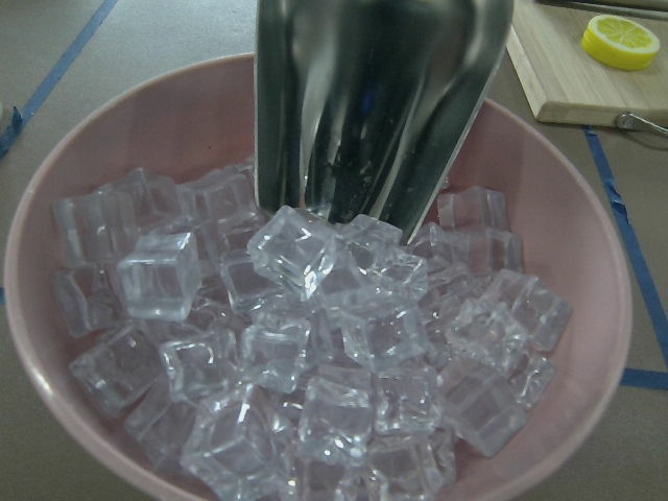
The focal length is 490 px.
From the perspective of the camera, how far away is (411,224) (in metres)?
0.22

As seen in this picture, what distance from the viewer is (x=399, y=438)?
6.52 inches

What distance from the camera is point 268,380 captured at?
0.17 m

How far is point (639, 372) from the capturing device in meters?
0.25

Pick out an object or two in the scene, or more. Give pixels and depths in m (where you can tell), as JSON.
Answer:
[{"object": "clear cubes", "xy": [314, 346]}, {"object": "scoop", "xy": [376, 104], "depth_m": 0.208}]

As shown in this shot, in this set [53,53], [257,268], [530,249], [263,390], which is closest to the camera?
[263,390]

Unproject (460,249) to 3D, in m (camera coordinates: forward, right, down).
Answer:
(0.217, 0.057, -0.002)

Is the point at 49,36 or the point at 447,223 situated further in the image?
the point at 49,36

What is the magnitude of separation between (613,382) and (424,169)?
0.11 m

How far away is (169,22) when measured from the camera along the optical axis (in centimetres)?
40.6

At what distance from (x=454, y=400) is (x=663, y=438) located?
13.4 cm

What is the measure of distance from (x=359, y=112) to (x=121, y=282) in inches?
4.66

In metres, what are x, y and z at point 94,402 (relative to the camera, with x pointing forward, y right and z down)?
(0.161, -0.080, 0.050)

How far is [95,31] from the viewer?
0.39m

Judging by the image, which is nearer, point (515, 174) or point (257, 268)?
point (257, 268)

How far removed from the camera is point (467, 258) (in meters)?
0.22

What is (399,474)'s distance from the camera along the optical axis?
160mm

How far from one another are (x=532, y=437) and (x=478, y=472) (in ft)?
0.07
